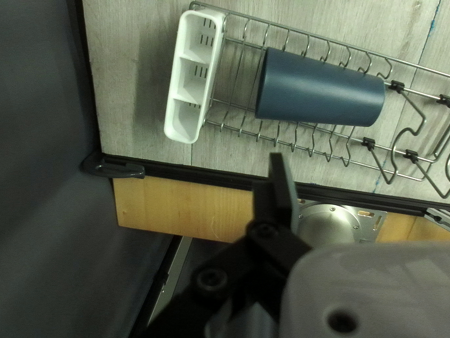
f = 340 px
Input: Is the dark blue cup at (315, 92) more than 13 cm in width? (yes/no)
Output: no
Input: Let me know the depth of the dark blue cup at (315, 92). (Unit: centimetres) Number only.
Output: 39.8
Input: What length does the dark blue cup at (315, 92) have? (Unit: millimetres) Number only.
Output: 153
